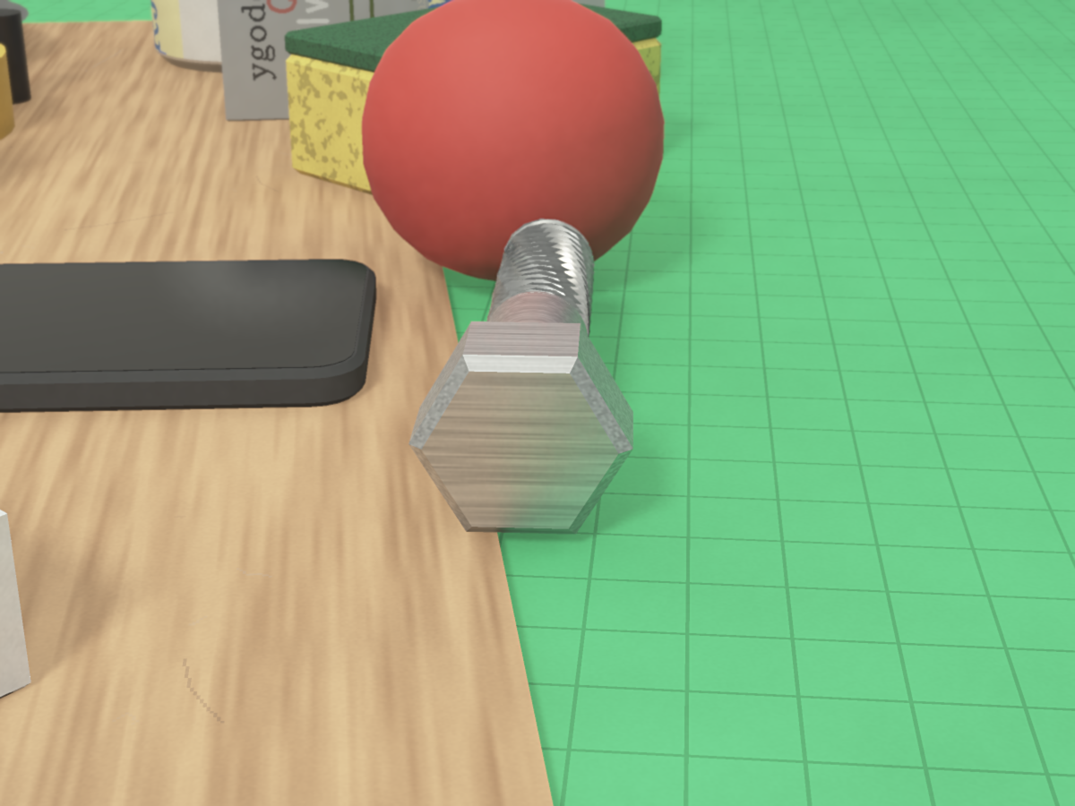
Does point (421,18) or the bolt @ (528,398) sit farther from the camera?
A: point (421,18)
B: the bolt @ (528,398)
A
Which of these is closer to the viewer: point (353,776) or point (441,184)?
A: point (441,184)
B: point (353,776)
B
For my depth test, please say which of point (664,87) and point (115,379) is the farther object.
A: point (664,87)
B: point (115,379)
A
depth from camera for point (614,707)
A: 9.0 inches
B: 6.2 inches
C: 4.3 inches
A
